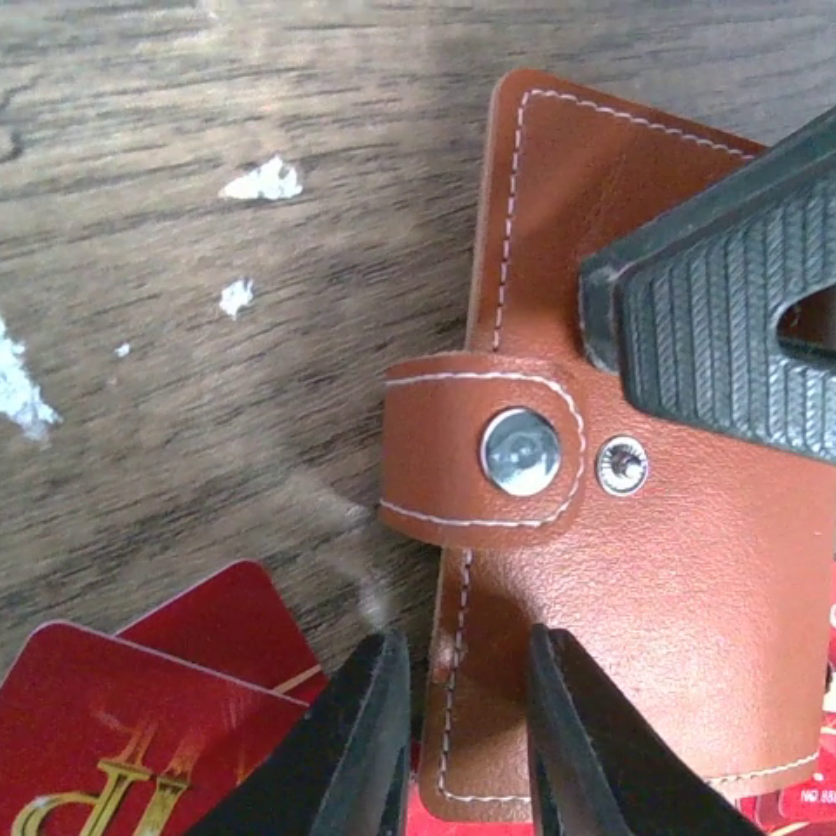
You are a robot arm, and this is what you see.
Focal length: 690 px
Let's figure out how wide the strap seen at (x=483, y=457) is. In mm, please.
About 24 mm
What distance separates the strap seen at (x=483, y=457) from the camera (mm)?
About 76 mm
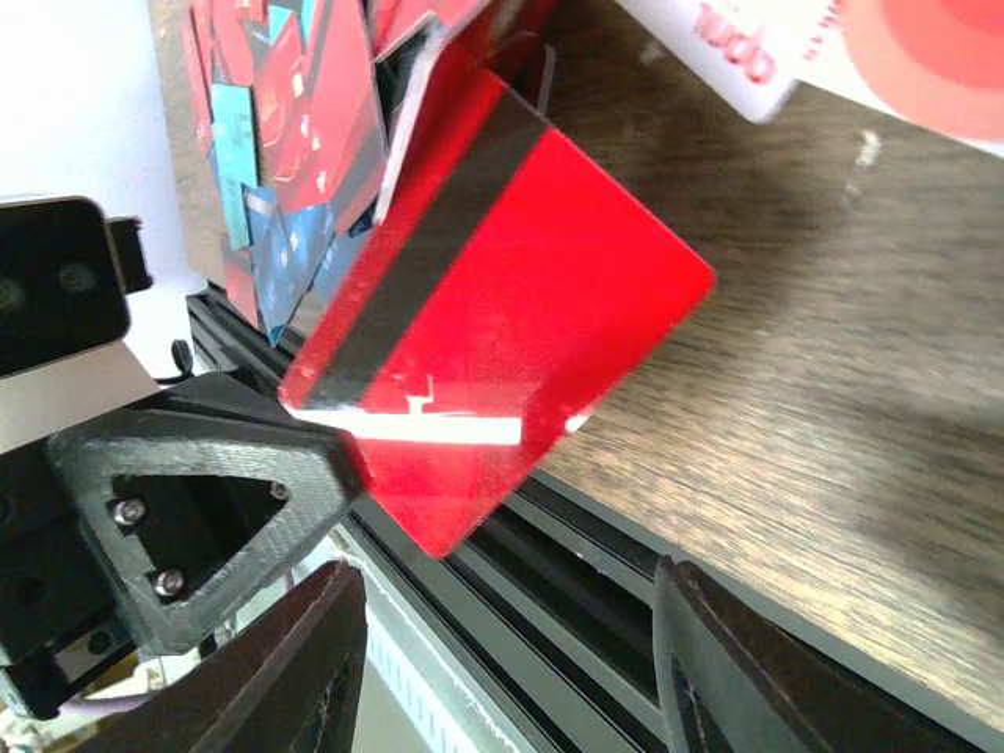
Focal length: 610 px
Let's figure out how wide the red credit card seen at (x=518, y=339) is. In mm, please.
About 53 mm
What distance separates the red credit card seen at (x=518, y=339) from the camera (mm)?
About 110 mm
